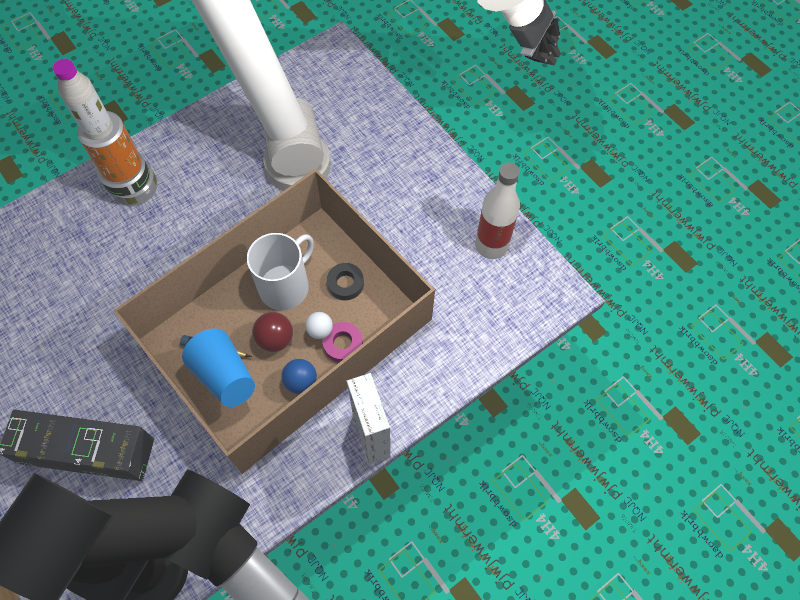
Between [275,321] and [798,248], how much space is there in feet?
5.433

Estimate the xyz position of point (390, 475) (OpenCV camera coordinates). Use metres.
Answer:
(-0.024, 0.439, 1.905)

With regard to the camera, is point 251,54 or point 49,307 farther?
point 49,307

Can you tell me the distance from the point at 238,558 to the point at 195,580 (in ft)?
0.860

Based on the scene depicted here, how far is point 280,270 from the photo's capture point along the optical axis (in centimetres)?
133.2

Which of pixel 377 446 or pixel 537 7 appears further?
pixel 537 7

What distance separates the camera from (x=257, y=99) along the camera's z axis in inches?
46.96

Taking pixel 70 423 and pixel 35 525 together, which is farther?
pixel 70 423

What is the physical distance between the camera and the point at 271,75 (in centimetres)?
115.7

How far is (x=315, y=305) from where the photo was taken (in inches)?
51.52

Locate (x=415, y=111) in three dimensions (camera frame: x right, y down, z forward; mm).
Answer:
(30, -368, 1485)

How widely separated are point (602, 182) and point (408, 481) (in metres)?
1.058

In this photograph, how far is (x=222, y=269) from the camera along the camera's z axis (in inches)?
51.33

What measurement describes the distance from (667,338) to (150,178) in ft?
4.589

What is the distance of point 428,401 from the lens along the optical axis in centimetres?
124.2

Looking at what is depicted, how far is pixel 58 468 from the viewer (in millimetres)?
1180

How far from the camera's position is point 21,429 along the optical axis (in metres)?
1.142

